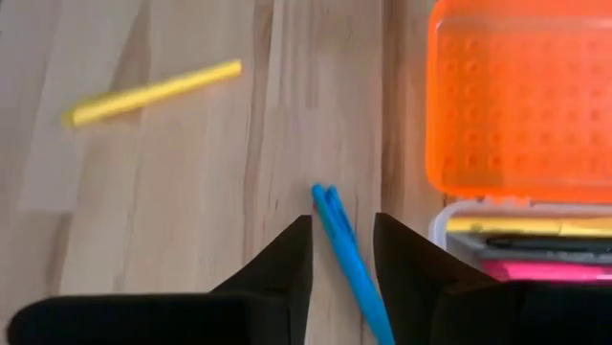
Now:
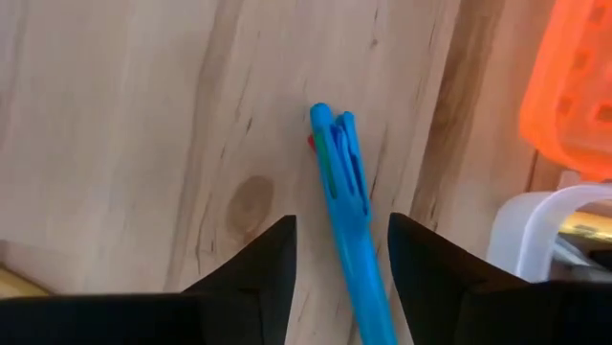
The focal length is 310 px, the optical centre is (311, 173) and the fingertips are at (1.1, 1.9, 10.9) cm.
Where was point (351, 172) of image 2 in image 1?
[341, 220]
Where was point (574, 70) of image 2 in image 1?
[448, 141]
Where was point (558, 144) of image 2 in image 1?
[447, 181]
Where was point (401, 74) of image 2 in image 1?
[358, 159]
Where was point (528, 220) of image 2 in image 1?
[434, 226]
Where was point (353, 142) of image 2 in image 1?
[338, 202]
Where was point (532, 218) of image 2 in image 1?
[435, 224]
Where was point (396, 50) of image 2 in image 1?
[352, 147]
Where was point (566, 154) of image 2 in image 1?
[453, 186]
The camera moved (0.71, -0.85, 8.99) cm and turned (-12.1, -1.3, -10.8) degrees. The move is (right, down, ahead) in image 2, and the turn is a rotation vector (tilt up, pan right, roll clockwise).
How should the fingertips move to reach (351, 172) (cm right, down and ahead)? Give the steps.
Same point in image 1: (341, 220)
Lens distortion: small
Corrected for the turn = (341, 220) rotated by (12.1, 1.3, 10.8) degrees = (345, 160)
Disparity in y = 160 - 172 = -12 px
Pixels from centre = 160 - 173 = -13 px
Depth = (focal length * move down - pixels from centre * move ahead) / disparity = (310 * (-0.85) - (-13) * 8.99) / (-12) = (-263.5 - (-116.87)) / (-12) = -146.63 / (-12) = 12.2 cm
Right of the camera = (x - centre x) * depth / focal length = (351 - 311) * 12.2 / 310 = 1.6 cm
Down from the camera = (y - centre y) * depth / focal length = (172 - 173) * 12.2 / 310 = 0.0 cm
Offset = (right, down, depth) - fingertips = (1.6, 0.0, 12.2) - (1.1, 1.9, 10.9) = (0.5, -1.9, 1.3) cm
Between the fingers? no
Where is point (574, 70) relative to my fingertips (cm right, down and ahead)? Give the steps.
Same point in image 1: (448, 141)
Lens distortion: small
Corrected for the turn = (448, 141) rotated by (12.1, 1.3, 10.8) degrees = (472, 101)
Disparity in x = 472 - 574 = -102 px
Pixels from centre = 472 - 311 = 161 px
Depth = (focal length * move right - pixels from centre * move ahead) / disparity = (310 * 0.71 - 161 * 8.99) / (-102) = (220.1 - 1447.39) / (-102) = -1227.29 / (-102) = 12.0 cm
Right of the camera ~ 10.3 cm
Down from the camera ~ -4.1 cm
Offset = (right, down, depth) - fingertips = (10.3, -4.1, 12.0) - (1.1, 1.9, 10.9) = (9.2, -6.0, 1.1) cm
Between the fingers? no
